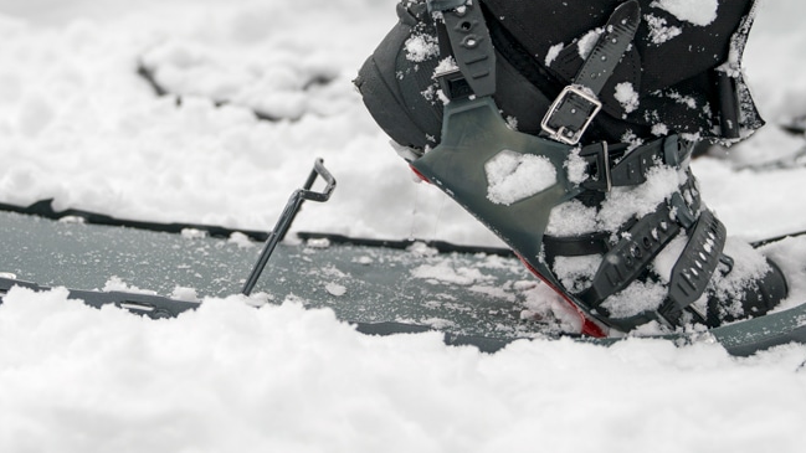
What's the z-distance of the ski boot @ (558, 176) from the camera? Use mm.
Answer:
901 mm.
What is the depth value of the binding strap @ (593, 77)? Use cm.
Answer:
88.3 cm.
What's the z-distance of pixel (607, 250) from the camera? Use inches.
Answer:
35.9 in.
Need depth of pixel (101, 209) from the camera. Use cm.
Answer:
110.0 cm.
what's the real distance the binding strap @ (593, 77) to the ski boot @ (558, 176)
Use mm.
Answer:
69 mm.
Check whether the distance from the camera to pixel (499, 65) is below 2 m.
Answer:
Yes.
